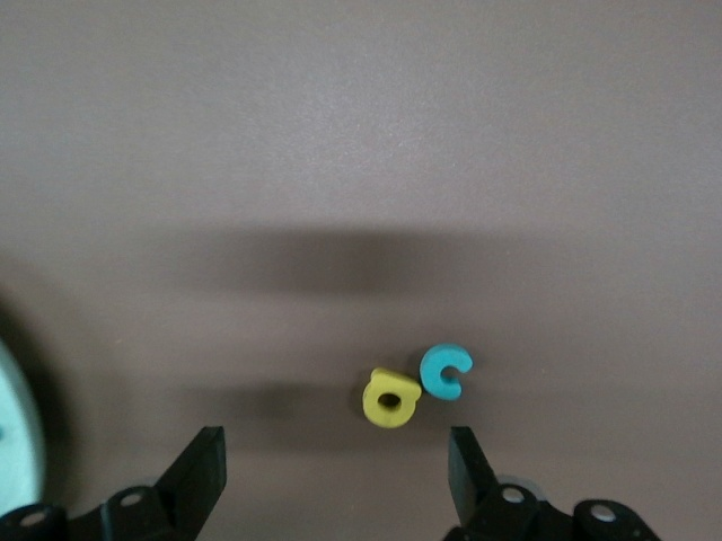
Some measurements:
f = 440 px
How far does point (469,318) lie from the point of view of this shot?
20.5 cm

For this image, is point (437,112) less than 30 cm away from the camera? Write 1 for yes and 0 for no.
1

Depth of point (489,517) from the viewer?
9.8 cm

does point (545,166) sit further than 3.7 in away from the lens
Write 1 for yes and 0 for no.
1

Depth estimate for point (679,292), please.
20.6 cm

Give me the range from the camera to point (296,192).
19.3 cm

